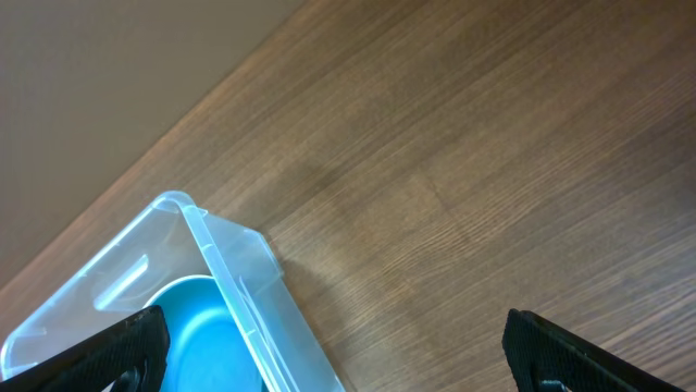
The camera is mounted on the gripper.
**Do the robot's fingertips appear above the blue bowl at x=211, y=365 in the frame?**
yes

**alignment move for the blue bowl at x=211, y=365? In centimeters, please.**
left by 14.6 cm, then down by 25.4 cm

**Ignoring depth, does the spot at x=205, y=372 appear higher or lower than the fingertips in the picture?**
lower

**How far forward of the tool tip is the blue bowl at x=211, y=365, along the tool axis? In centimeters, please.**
19.6 cm

